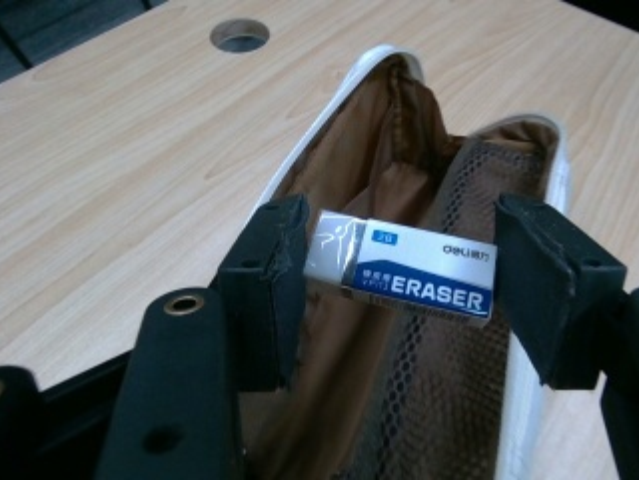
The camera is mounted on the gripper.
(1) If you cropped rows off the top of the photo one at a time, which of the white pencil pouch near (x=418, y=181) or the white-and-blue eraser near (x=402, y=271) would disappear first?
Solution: the white pencil pouch
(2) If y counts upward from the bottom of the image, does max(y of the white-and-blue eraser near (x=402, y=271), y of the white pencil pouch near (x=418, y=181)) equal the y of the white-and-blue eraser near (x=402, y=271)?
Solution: no
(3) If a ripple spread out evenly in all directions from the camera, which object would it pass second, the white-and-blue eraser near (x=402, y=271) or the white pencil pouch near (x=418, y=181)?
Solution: the white pencil pouch
